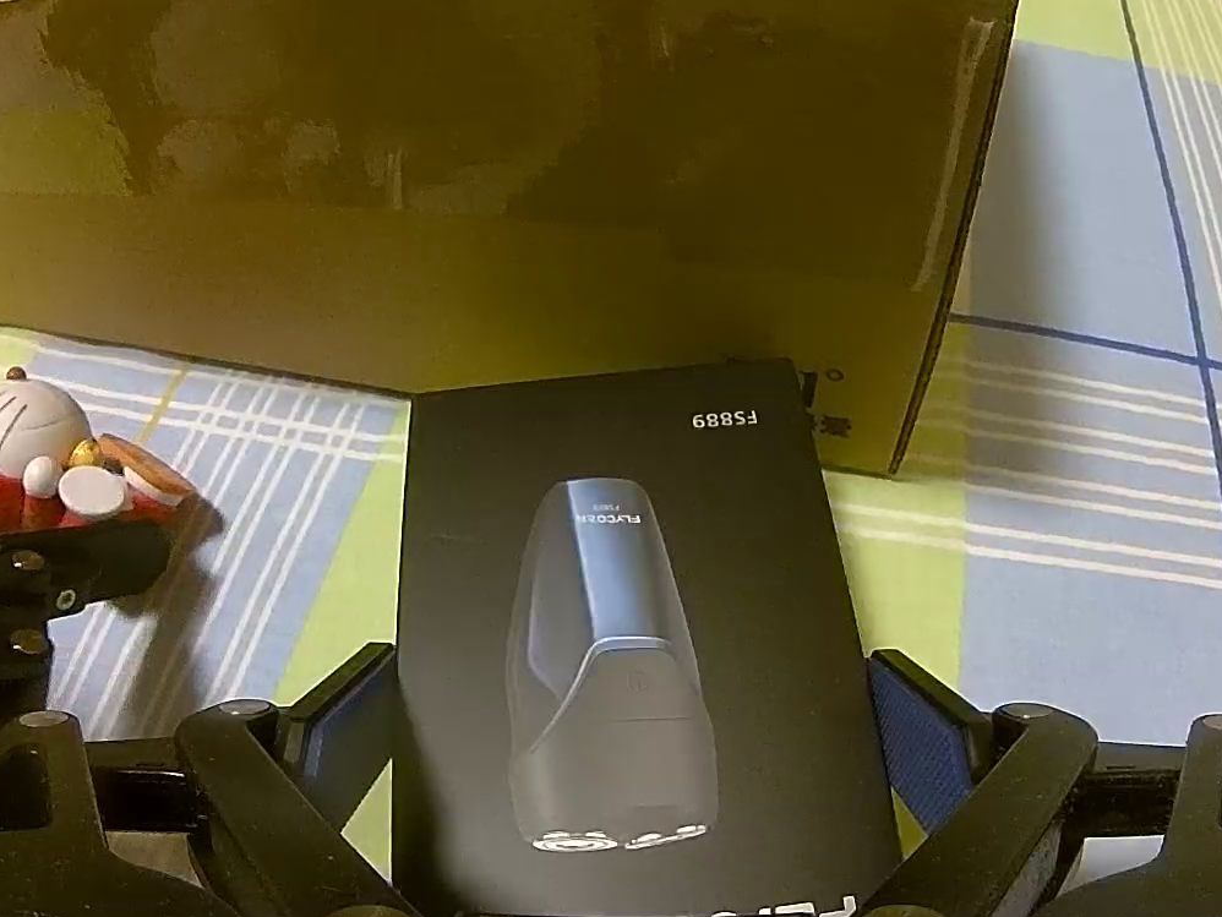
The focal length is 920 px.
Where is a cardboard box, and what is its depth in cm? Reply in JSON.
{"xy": [585, 76], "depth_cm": 14.0}
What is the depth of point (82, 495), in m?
0.180
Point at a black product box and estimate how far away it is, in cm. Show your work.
Pixel: (633, 672)
Edges: (398, 654), (860, 646)
Size in pixels = sqrt((860 - 398)^2 + (654 - 646)^2) = 462 px
Real size ≈ 6.9 cm
Distance = focal length * real size / size in pixels = 920 * 6.9 / 462 = 13.7 cm
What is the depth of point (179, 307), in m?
0.225
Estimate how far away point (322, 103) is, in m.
0.155
